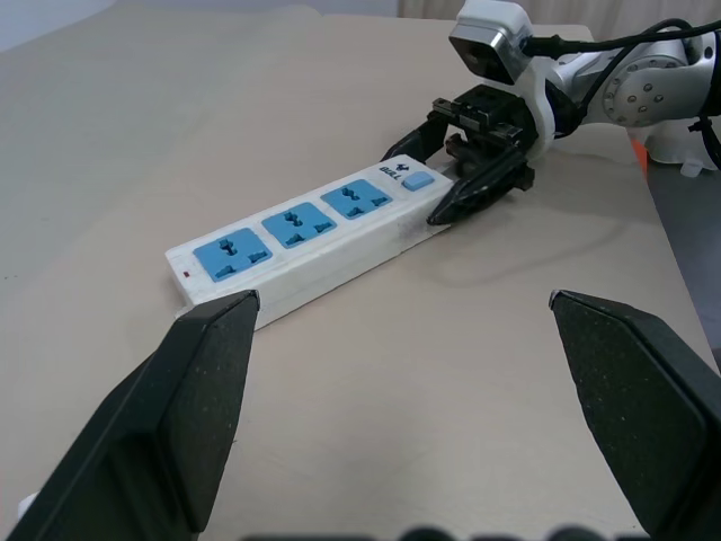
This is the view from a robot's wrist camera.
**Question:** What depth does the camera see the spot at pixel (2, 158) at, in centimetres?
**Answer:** It's roughly 40.9 centimetres from the lens.

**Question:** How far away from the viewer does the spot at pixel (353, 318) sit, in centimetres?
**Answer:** Looks like 26.1 centimetres.

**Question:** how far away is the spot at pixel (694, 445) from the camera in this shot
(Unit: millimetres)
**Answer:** I'd estimate 60 millimetres.

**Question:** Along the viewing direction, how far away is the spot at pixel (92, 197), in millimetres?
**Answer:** 357 millimetres, roughly.

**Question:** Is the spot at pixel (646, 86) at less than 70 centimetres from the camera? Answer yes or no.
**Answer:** Yes.

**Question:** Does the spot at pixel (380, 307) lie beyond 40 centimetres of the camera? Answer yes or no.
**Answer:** No.

